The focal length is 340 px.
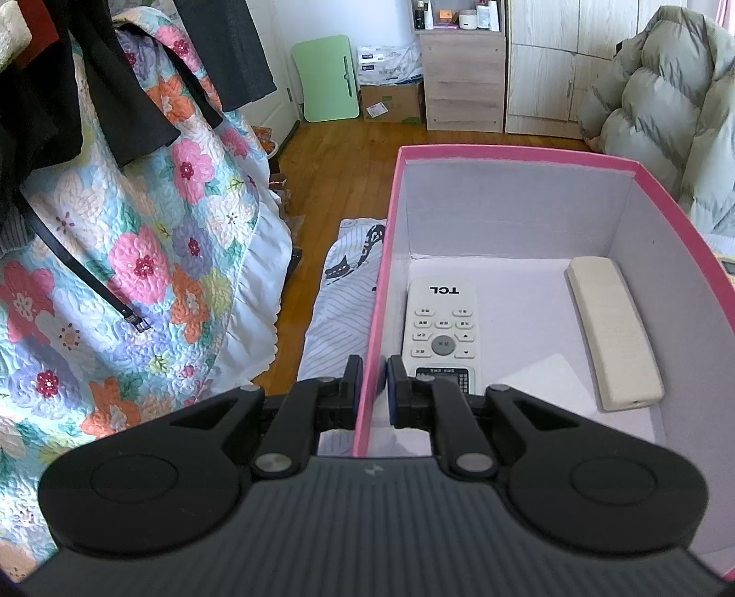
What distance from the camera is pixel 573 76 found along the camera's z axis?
52.89 inches

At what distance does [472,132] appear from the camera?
175.9cm

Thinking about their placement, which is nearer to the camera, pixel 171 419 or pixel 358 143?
pixel 171 419

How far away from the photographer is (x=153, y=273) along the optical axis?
0.570 m

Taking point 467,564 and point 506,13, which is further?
point 506,13

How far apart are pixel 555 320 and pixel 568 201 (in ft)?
0.316

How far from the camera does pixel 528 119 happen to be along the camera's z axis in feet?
5.318

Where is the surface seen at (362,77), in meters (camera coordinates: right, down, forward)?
(-0.048, -1.174, 1.712)

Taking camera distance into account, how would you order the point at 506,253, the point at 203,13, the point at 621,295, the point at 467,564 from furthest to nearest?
1. the point at 203,13
2. the point at 506,253
3. the point at 621,295
4. the point at 467,564

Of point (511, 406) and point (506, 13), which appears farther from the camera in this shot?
point (506, 13)

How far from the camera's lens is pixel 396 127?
6.229 feet

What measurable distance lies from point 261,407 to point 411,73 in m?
2.019

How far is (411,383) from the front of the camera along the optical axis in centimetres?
10.7

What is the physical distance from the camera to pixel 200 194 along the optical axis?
2.616 ft

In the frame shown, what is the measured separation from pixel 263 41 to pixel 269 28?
13.4cm

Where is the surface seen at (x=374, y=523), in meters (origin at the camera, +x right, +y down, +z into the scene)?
(0.001, 0.037, 0.043)

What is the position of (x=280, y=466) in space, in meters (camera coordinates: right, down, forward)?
(-0.017, 0.035, 0.056)

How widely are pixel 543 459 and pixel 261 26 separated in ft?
7.035

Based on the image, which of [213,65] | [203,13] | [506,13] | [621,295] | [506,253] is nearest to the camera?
[621,295]

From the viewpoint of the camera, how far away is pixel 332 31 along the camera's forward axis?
5.462 feet

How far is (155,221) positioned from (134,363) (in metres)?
0.315

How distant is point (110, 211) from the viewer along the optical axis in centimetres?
45.8

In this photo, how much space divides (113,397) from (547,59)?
7.032 ft
